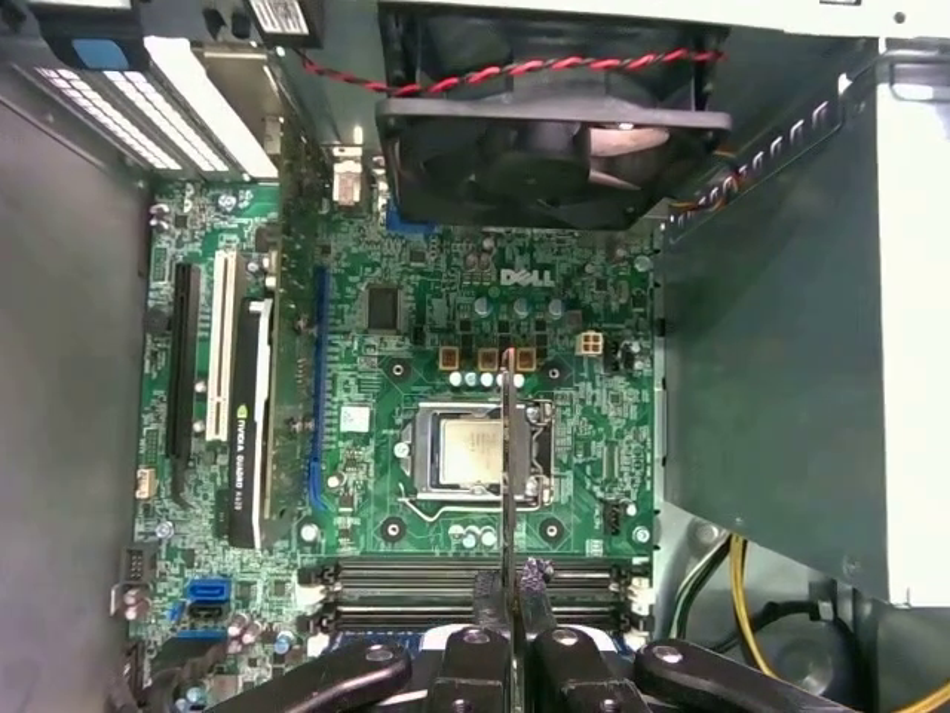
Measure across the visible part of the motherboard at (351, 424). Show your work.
True span ≈ 24.3 cm
Opposite edges: (141, 424), (652, 424)
Apparent span = 652 - 141 = 511 px
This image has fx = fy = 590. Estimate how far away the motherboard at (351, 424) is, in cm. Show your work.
Distance = focal length · true span / apparent span = 590 · 24.3 / 511 = 28.1 cm
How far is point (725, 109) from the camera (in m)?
0.197
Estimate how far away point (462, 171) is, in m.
0.198
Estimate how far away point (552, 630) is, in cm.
11.3
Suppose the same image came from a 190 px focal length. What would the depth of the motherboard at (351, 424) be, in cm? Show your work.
Distance = focal length · true span / apparent span = 190 · 24.3 / 511 = 9.0 cm
